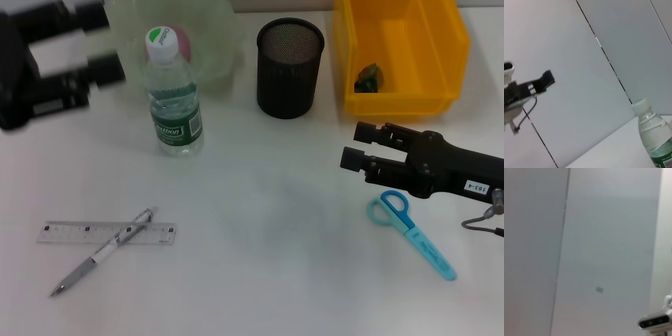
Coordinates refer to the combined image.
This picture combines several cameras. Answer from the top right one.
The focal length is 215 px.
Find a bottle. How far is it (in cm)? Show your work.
Pixel: (659, 143)
Edges: (643, 145), (671, 130)
Apparent size = √((671 - 643)² + (145 - 130)²) = 32 px
True size ≈ 5.7 cm
Distance from the camera = focal length · true size / apparent size = 215 · 5.7 / 32 = 38.3 cm
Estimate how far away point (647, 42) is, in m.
0.68
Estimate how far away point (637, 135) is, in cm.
75.9
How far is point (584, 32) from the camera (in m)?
0.94
